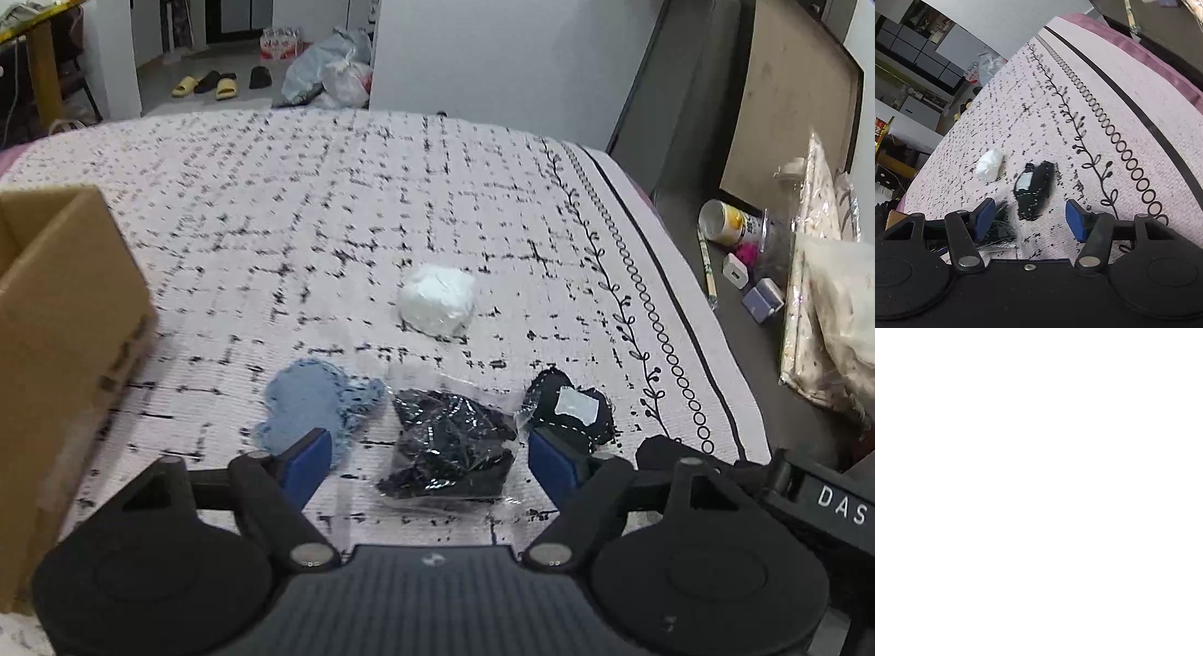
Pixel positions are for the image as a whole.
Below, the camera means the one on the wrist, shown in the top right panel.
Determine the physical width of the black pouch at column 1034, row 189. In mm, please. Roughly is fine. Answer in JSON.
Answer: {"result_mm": 39}
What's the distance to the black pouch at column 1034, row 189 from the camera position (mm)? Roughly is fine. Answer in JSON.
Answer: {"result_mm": 204}
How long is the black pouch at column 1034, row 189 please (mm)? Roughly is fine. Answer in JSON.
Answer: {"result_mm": 67}
